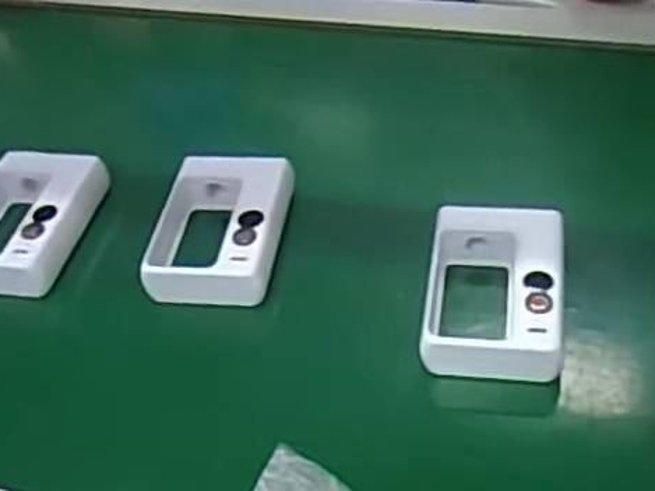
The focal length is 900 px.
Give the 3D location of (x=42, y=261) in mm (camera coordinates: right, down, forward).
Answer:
(-154, 9, 488)

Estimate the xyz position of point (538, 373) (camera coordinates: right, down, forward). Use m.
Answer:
(0.097, 0.059, 0.411)

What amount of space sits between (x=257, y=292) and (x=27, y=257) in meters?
0.127

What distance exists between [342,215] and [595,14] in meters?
0.257

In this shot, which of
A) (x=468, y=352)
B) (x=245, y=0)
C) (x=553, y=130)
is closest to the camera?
(x=468, y=352)

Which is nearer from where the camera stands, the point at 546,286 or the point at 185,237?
the point at 546,286

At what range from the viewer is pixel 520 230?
45.0cm

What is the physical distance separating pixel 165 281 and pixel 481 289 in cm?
16.7

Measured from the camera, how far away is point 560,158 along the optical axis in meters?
0.824

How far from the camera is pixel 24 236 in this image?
1.596 feet

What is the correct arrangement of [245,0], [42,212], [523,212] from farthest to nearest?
[245,0] → [42,212] → [523,212]

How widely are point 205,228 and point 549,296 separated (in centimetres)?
21.4

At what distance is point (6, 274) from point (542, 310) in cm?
28.2

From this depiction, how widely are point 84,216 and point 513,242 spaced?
0.814ft

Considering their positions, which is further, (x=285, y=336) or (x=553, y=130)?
(x=553, y=130)

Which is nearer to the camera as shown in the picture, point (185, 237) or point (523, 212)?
point (523, 212)

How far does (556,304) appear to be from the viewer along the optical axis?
16.49 inches

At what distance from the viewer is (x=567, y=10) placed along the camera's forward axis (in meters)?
0.633

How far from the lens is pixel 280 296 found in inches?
19.99

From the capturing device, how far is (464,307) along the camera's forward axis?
482 mm

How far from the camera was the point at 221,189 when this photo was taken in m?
0.530

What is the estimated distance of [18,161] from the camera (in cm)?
54.5

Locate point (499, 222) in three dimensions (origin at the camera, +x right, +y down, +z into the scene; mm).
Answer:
(88, -12, 458)
